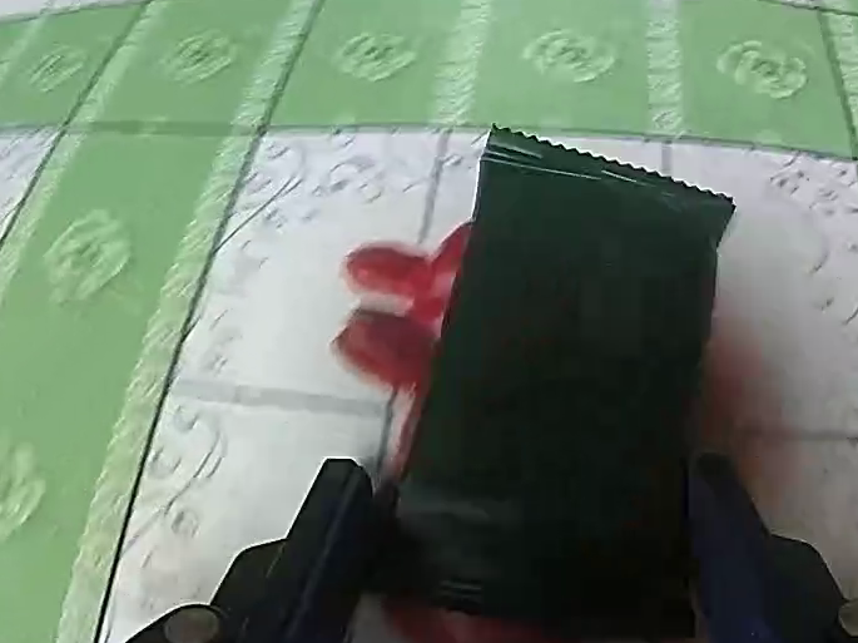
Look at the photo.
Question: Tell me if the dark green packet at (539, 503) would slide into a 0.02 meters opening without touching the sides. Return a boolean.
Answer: False

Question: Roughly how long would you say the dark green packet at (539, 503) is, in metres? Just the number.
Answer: 0.079

